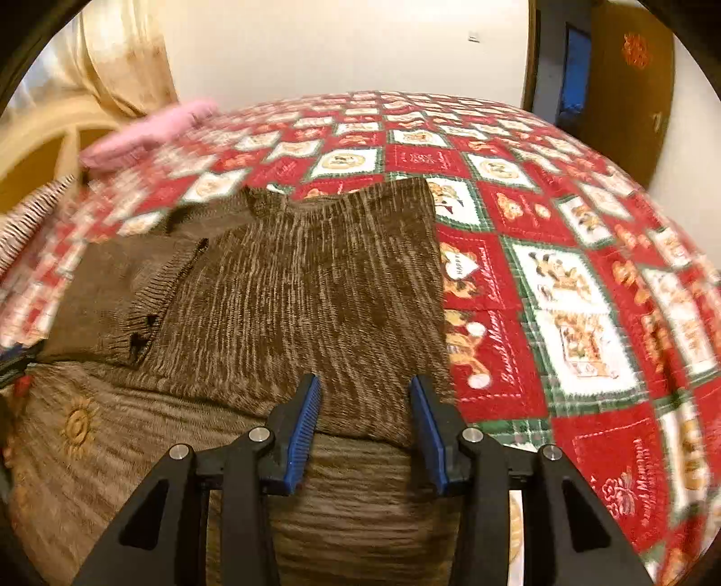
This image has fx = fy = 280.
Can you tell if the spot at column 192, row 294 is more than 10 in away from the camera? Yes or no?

No.

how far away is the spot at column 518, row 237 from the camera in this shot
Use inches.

8.4 in.

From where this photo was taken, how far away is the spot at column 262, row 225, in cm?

22.3 cm.

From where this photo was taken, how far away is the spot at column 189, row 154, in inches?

18.5 in.

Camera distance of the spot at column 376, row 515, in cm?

9.3 cm.

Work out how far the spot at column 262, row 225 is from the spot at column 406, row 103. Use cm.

70.3 cm.

